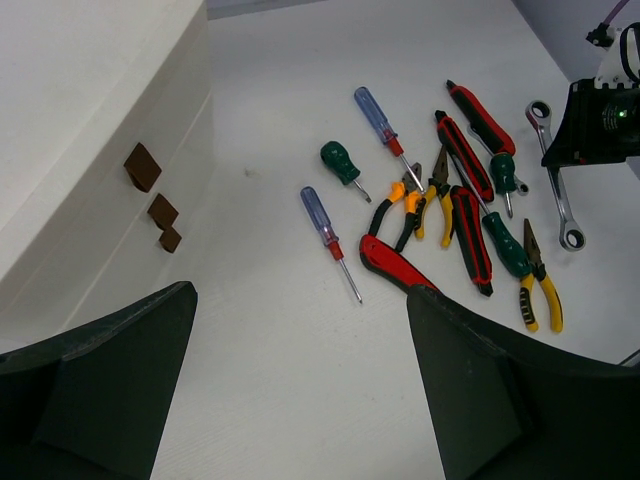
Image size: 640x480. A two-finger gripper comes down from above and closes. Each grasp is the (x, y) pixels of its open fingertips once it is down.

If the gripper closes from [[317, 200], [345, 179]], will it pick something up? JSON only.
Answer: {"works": false, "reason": "finger_hits_object"}

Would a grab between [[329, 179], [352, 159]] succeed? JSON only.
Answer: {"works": true}

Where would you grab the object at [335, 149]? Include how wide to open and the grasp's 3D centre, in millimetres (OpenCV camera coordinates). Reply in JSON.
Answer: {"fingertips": [[336, 195], [339, 139]], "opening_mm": 88, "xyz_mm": [29, -108, 528]}

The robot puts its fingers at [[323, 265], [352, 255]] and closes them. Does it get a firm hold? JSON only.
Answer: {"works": false, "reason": "off_balance"}

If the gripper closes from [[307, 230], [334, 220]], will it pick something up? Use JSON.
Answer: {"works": true}

